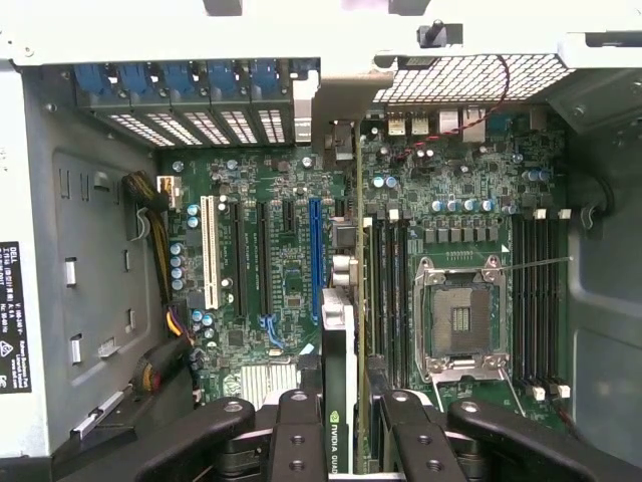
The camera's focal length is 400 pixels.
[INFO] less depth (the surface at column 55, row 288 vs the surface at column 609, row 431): The surface at column 55, row 288.
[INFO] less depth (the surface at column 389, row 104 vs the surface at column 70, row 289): The surface at column 70, row 289.
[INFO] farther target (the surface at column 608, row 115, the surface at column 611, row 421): The surface at column 611, row 421.
